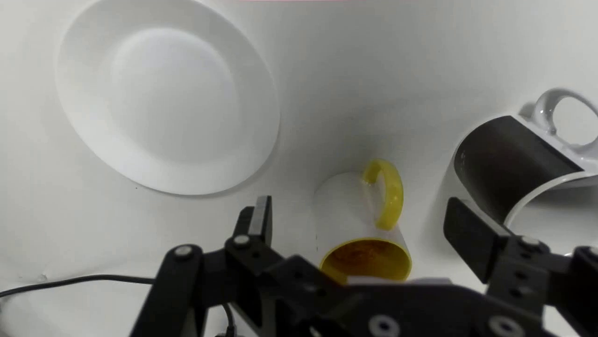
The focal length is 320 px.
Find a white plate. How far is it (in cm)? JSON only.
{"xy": [173, 98], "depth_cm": 29.7}
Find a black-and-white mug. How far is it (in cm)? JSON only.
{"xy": [516, 159], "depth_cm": 26.0}
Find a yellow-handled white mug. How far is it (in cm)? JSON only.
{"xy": [341, 211], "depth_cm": 29.6}
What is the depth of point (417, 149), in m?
0.330
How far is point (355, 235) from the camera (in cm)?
26.3
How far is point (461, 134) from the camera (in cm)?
32.0
